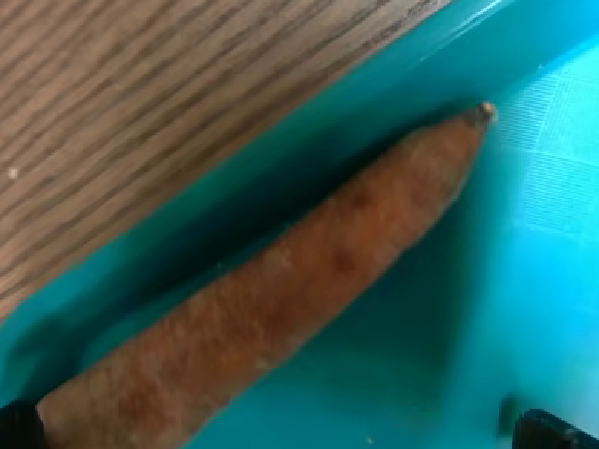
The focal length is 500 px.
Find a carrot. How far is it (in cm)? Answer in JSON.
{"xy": [123, 414], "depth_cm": 9.3}
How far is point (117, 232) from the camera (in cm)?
11.2
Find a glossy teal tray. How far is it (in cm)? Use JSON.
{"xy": [573, 299], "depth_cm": 9.2}
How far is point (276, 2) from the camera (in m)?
0.09
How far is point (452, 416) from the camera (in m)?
0.10
